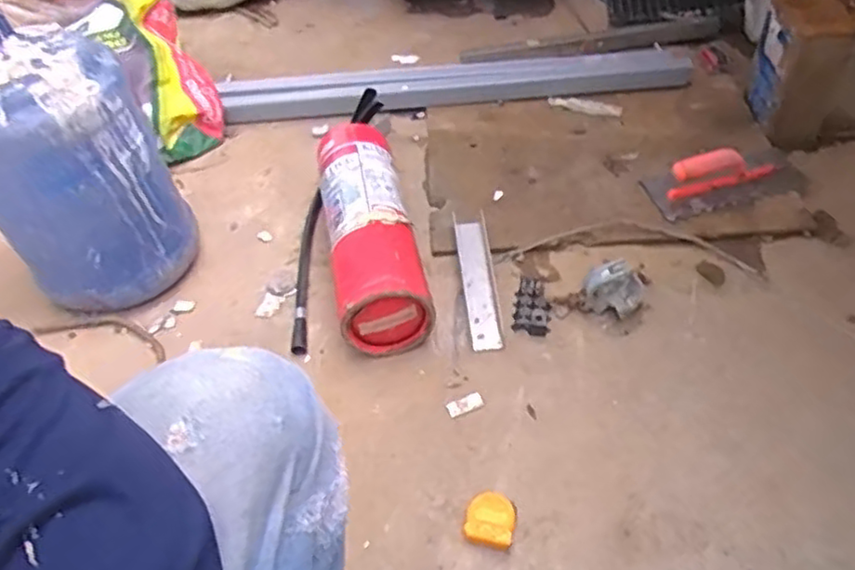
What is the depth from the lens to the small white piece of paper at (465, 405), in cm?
93.8
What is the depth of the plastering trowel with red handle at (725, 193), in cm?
117.5
